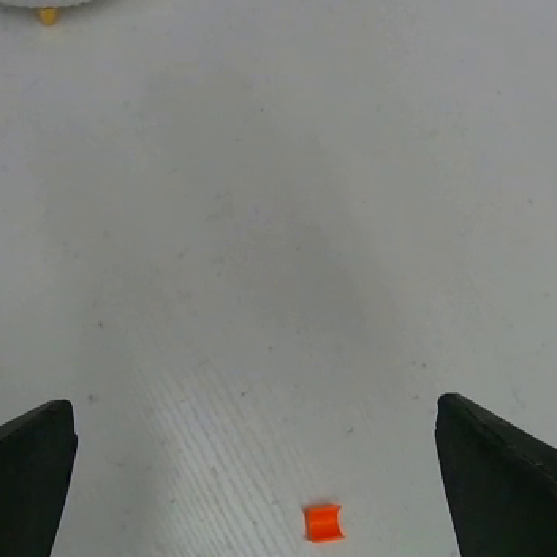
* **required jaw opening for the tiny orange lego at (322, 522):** 1.9cm
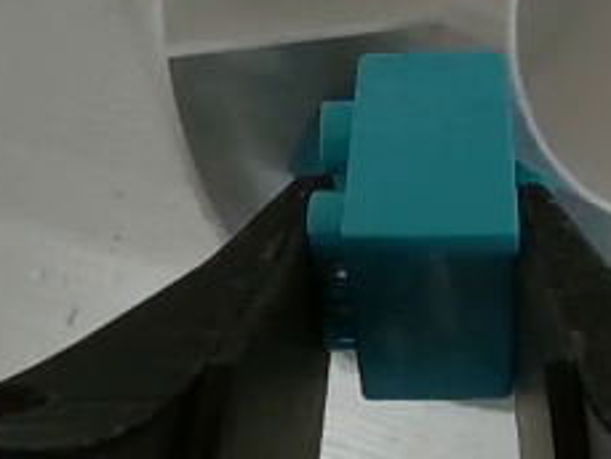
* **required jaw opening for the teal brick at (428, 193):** 2.5cm
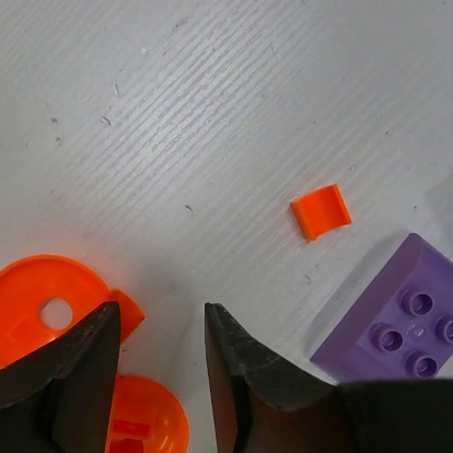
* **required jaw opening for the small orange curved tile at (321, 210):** 1.8cm
